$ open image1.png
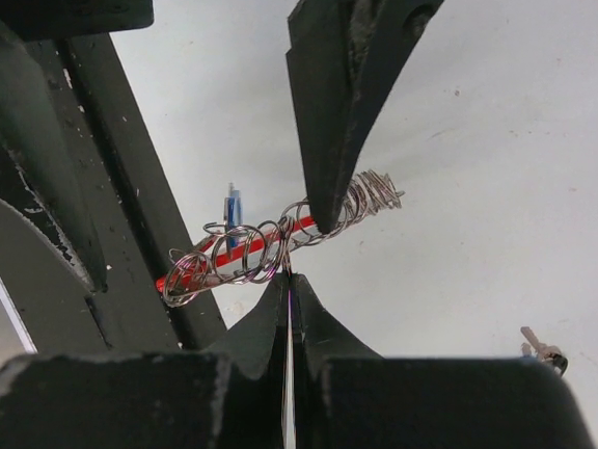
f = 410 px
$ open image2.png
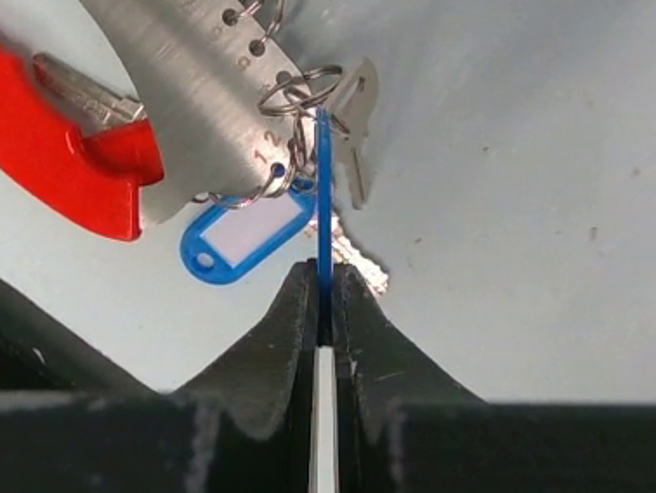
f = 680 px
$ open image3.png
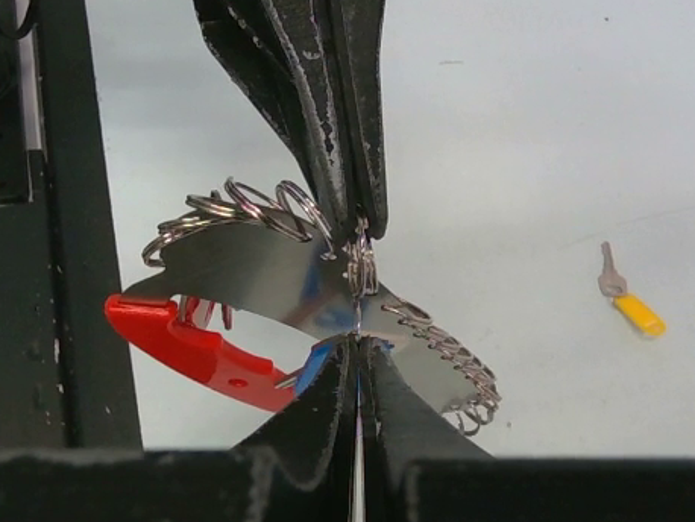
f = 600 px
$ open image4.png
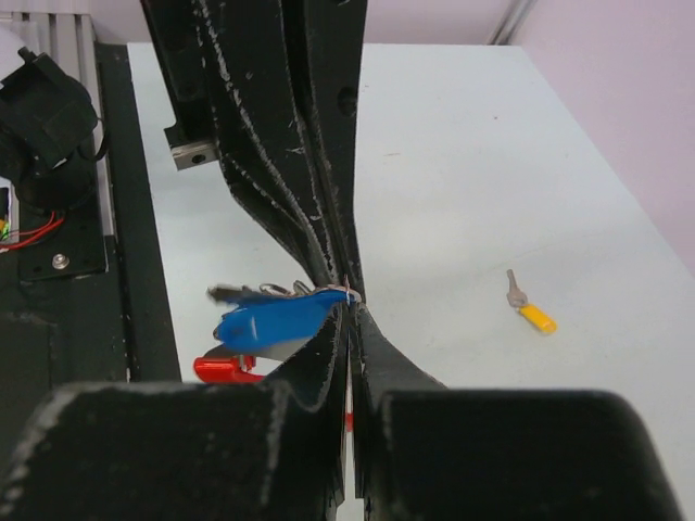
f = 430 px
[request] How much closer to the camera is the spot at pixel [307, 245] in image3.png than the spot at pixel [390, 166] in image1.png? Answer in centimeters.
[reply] 18.9 centimeters
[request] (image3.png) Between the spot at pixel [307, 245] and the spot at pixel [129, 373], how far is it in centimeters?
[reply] Around 27.6 centimeters
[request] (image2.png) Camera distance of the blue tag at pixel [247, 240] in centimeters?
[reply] Around 20.5 centimeters
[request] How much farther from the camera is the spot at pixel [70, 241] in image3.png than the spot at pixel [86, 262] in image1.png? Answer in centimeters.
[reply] 29.0 centimeters
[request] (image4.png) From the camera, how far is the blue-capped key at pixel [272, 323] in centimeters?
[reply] Around 17.6 centimeters
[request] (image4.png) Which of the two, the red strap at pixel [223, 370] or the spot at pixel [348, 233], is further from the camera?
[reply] The red strap at pixel [223, 370]
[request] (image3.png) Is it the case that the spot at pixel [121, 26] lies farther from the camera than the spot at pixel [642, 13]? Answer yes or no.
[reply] No
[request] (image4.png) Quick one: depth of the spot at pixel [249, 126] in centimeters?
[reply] Around 13.5 centimeters
